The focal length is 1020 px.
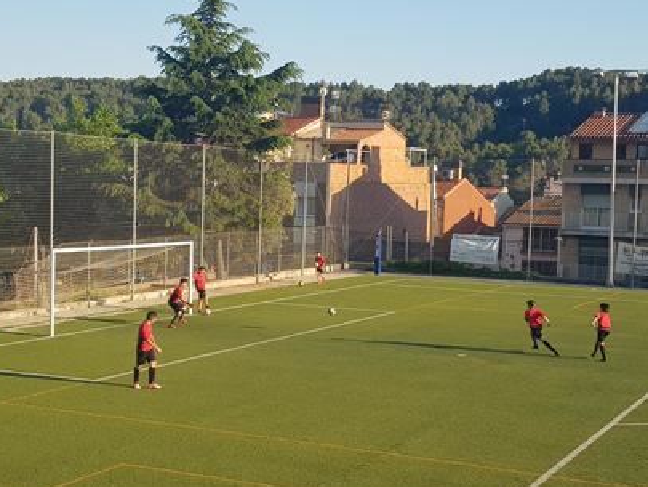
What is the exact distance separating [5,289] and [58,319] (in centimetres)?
220

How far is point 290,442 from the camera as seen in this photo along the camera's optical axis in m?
17.7

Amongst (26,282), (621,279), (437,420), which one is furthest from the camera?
(621,279)

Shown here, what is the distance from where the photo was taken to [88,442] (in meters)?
17.4

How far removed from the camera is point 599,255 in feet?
205

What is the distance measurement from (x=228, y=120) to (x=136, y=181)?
1475 cm

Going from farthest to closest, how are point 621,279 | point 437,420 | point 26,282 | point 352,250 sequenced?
1. point 352,250
2. point 621,279
3. point 26,282
4. point 437,420

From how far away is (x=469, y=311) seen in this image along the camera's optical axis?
133 ft

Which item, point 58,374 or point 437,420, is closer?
point 437,420

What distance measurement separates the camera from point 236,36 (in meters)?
55.8

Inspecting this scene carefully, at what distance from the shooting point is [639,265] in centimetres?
5628

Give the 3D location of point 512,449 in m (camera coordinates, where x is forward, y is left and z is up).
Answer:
(17.69, -3.27, -3.56)

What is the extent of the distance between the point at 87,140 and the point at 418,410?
22905mm

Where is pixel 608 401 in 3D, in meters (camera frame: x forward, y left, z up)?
(22.53, -6.27, -3.47)

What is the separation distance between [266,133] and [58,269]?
72.5 feet

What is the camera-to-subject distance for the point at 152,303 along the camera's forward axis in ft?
130

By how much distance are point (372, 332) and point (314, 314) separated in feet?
16.6

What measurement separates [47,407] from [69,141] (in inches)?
756

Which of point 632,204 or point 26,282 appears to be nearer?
point 26,282

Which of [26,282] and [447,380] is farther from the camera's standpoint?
[26,282]

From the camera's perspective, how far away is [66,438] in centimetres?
1769

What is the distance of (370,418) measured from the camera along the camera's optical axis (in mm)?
19880

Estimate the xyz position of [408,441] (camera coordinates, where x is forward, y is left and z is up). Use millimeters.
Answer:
(18064, -1503, -3504)
